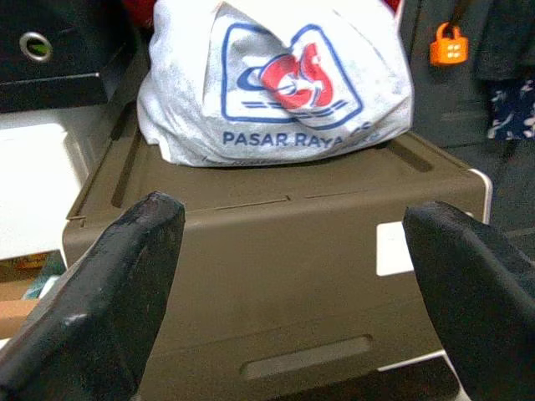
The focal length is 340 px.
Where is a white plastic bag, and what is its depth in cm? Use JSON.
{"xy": [276, 81], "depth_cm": 33.6}
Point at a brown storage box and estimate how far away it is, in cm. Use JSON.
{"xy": [281, 308], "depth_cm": 30.9}
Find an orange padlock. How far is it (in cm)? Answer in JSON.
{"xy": [446, 52], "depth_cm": 67.3}
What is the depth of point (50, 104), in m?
0.35
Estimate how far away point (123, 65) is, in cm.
42.8
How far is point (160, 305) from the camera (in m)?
0.08
